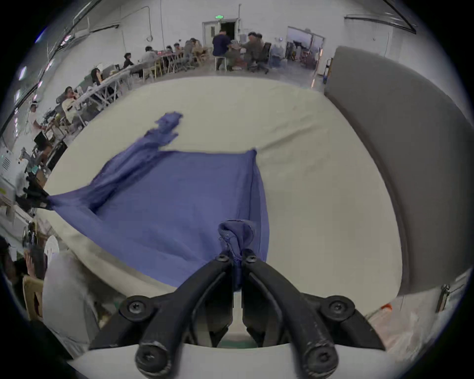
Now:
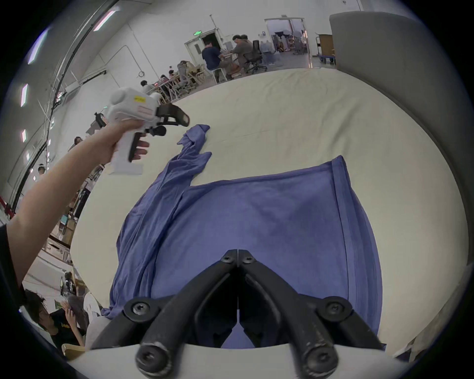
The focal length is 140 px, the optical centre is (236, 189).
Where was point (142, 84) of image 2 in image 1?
[146, 49]
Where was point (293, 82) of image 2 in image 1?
[270, 94]
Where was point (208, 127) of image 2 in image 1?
[182, 115]
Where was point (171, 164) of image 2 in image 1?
[146, 136]
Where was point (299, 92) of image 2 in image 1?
[267, 105]
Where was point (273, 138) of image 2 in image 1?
[222, 135]
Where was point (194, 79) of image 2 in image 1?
[197, 59]
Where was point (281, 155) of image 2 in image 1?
[221, 148]
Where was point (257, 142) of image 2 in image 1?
[211, 135]
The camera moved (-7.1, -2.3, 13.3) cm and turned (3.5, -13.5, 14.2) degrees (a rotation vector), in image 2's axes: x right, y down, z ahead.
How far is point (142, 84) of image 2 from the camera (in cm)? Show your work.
In image 1: (146, 49)
Lens distortion: too large to triangulate
Depth by eye: about 304.0 cm
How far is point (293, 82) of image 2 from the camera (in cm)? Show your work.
In image 1: (270, 94)
Lens distortion: too large to triangulate
Depth by eye: about 54.9 cm
